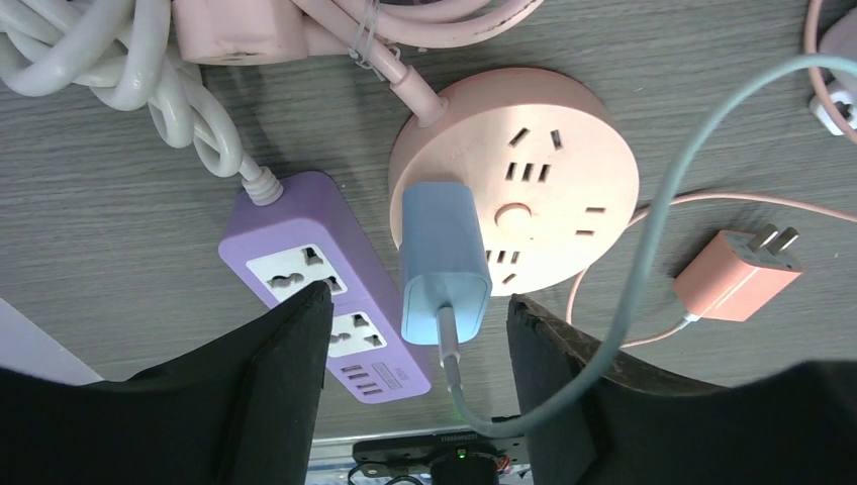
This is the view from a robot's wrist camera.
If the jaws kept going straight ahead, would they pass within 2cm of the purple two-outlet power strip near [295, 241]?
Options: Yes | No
No
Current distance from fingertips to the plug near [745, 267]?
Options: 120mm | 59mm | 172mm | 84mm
172mm
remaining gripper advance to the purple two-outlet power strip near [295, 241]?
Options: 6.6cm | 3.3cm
3.3cm
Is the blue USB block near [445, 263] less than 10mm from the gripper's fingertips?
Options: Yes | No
No
